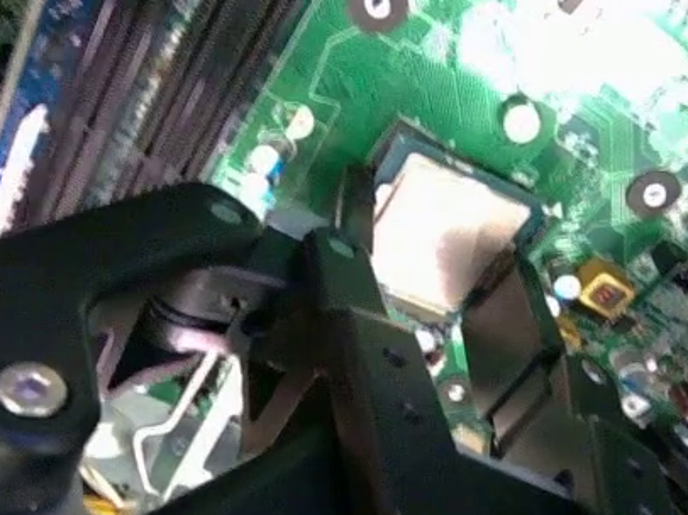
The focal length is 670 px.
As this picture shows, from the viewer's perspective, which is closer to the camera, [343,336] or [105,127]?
[343,336]

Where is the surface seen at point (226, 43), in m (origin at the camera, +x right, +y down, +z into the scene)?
(-0.023, -0.042, 0.135)

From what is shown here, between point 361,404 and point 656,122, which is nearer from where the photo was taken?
point 361,404

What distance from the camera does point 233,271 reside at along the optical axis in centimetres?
10.5

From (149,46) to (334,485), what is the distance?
0.098m

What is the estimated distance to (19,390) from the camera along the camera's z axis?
0.216 ft

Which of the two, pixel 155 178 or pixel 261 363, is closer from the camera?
pixel 261 363

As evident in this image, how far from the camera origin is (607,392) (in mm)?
115

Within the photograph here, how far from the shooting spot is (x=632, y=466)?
0.305 feet

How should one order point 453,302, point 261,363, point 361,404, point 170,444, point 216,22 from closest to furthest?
point 361,404 < point 261,363 < point 216,22 < point 453,302 < point 170,444

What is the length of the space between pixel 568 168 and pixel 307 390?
0.289 ft

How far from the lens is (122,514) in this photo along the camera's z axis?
20.2 cm

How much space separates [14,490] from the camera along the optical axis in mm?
63

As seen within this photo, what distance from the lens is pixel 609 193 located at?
0.495 feet

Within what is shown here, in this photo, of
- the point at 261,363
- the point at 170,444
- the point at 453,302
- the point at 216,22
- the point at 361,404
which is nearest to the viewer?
the point at 361,404

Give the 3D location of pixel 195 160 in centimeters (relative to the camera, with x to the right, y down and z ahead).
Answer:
(-3.2, -2.1, 14.9)

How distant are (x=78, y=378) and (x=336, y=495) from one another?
0.097 feet

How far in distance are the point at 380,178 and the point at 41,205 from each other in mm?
76

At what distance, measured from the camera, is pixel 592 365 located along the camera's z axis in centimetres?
11.9

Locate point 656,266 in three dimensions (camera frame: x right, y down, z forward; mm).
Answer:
(76, 2, 159)

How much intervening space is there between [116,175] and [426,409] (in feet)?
0.324

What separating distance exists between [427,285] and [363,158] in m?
0.034

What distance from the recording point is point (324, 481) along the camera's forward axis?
7.3cm
